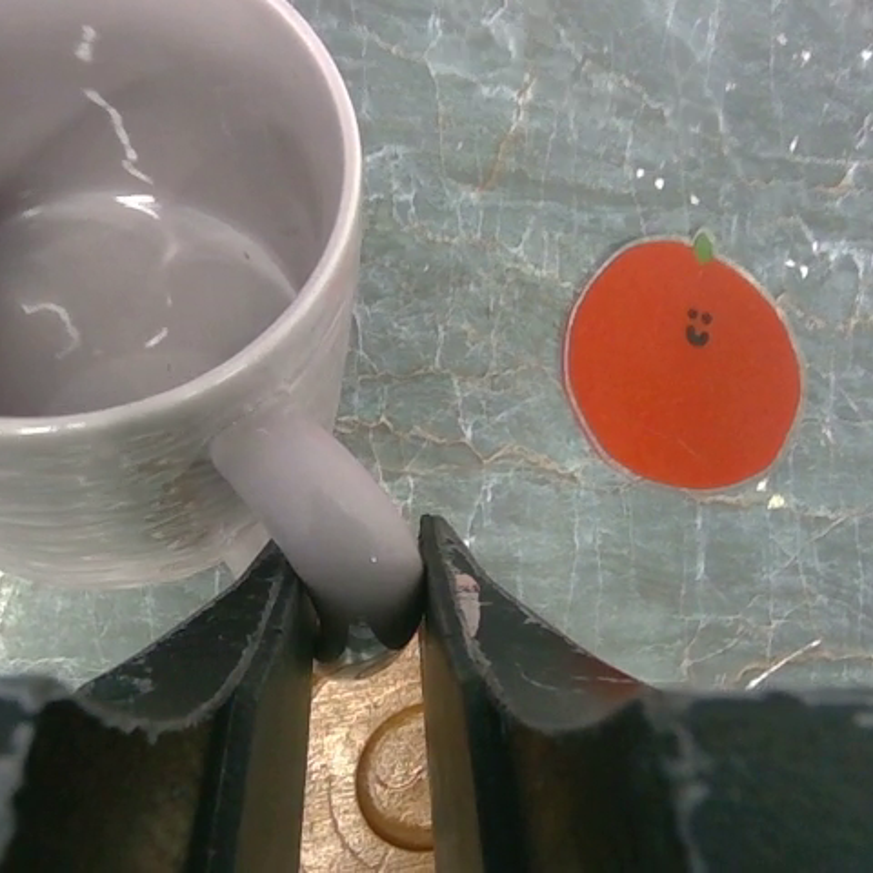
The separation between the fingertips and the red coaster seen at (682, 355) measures 14.8 centimetres.
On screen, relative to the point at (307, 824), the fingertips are higher.
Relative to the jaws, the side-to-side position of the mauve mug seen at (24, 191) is 7.3 centimetres to the left.
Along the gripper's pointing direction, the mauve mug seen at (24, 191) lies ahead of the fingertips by 6.6 centimetres.
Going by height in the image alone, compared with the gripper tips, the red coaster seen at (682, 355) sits higher.
